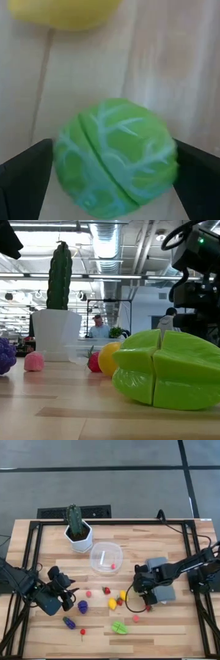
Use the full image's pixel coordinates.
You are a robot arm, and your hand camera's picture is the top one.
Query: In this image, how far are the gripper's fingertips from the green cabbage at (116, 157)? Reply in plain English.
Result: 0.037 m in a straight line.
